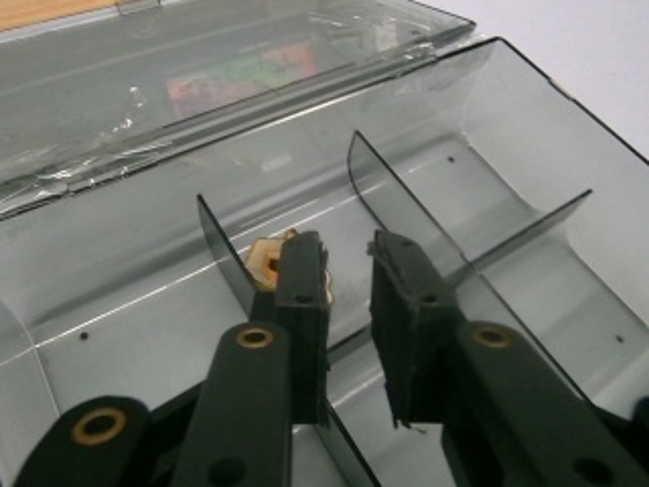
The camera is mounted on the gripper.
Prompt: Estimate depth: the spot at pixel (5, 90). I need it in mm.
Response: The camera is 163 mm from the spot at pixel (5, 90).

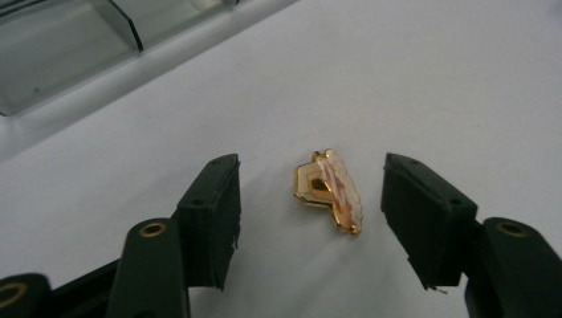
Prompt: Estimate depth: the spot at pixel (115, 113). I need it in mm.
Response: The camera is 131 mm from the spot at pixel (115, 113).

